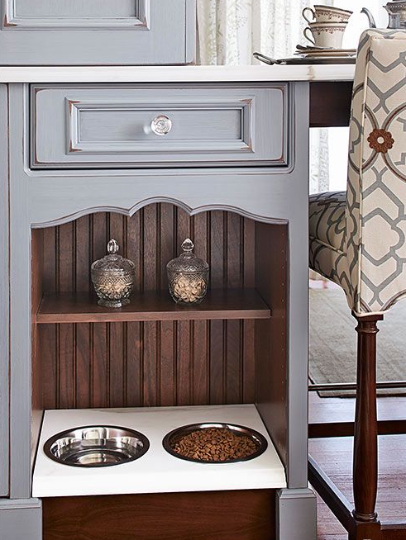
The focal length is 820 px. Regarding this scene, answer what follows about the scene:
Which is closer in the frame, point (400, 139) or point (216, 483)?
point (400, 139)

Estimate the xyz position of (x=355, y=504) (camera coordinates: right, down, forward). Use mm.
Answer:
(266, 408, 1420)

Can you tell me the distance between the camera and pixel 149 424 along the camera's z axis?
5.74 feet

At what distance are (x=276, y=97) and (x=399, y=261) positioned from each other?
14.6 inches

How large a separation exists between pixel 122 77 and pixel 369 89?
16.6 inches

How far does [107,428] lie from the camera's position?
1716 millimetres

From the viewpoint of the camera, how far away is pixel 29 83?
1.41m

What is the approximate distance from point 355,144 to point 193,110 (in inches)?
11.8

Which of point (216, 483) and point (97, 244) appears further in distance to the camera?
point (97, 244)

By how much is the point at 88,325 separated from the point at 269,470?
56cm

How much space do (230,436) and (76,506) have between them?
1.16 feet

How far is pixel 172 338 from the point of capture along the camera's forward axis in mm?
1870

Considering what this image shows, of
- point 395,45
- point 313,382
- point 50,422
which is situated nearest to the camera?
point 395,45

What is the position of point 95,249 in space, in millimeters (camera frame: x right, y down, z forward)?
(-242, -46, 1835)

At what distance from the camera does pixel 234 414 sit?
1808 millimetres

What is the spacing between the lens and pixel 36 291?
1.60m

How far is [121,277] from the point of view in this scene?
167 centimetres

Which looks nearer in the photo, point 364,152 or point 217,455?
point 364,152

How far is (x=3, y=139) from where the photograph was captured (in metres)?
1.41

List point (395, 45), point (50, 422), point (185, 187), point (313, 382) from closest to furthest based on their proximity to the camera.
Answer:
point (395, 45) < point (185, 187) < point (50, 422) < point (313, 382)

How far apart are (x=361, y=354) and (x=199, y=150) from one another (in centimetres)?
45

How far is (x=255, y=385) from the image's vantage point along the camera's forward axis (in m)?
1.88

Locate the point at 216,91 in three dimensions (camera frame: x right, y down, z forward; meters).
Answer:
(0.02, -0.31, 1.43)
